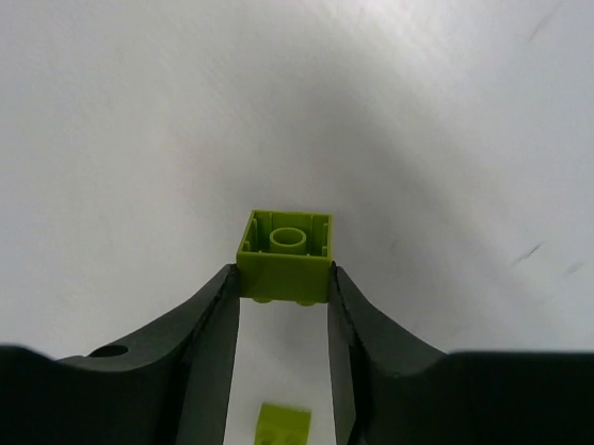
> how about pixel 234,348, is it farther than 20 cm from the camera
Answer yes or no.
no
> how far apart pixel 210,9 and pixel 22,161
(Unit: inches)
Best guess: 5.0 in.
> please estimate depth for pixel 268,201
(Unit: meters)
About 0.208 m from the camera.
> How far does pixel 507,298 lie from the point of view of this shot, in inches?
8.3 in, roughly.
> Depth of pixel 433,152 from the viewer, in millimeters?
189 mm or so.
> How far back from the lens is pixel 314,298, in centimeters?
Approximately 15.5 cm.
